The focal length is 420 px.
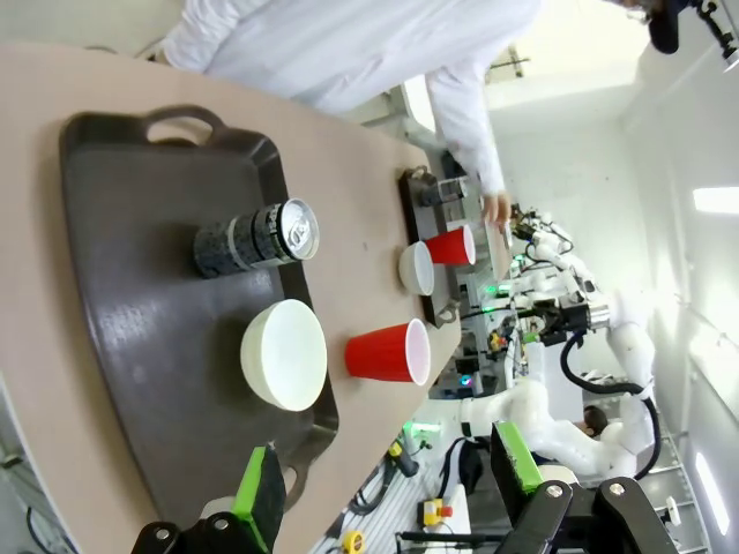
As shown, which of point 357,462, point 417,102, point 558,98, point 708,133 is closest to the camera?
point 357,462

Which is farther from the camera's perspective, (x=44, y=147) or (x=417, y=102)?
(x=417, y=102)

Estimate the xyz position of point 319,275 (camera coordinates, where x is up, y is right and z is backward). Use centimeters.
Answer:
(1.5, -5.7, -58.4)

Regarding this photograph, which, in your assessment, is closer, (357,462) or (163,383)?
(163,383)

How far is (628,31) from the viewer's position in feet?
9.497

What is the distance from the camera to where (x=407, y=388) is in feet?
2.546

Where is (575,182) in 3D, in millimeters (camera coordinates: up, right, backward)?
(1215, 2534, -4393)

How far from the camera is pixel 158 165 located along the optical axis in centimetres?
36.2

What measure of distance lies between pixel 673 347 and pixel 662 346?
35.4cm

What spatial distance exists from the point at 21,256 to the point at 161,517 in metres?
0.247

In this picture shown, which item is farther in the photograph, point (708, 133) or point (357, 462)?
point (708, 133)

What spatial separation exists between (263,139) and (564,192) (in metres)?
4.841

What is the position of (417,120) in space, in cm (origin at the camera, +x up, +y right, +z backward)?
(55.9, 19.3, -133.4)

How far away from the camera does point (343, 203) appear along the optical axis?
0.682 m

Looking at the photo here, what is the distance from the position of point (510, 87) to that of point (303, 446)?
4.152 metres

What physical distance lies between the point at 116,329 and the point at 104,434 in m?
0.088

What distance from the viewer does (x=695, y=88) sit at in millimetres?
2093

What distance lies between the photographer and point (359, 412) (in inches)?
24.36

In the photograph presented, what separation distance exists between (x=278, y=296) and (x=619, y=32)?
4.328 metres

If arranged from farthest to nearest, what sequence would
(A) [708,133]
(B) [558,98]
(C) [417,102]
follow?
(B) [558,98]
(A) [708,133]
(C) [417,102]

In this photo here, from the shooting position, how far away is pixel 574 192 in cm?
441.2

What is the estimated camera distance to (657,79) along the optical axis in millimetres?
2701

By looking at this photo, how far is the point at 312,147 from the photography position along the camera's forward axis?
621mm
